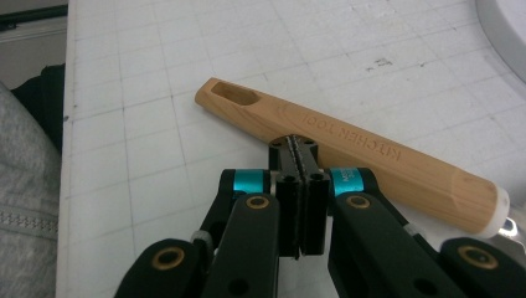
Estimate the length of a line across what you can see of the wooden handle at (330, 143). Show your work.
Real size ≈ 12.6 cm
Opposite edges: (200, 88), (505, 217)
Size in pixels = sqrt((505 - 200)^2 + (217 - 88)^2) = 331 px
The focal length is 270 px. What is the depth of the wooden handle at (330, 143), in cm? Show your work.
Depth = focal length * real size / size in pixels = 270 * 12.6 / 331 = 10.3 cm
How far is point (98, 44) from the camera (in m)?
0.154
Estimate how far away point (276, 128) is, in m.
0.100
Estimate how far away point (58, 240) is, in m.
0.101
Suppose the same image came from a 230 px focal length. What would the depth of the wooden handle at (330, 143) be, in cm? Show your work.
Depth = focal length * real size / size in pixels = 230 * 12.6 / 331 = 8.8 cm
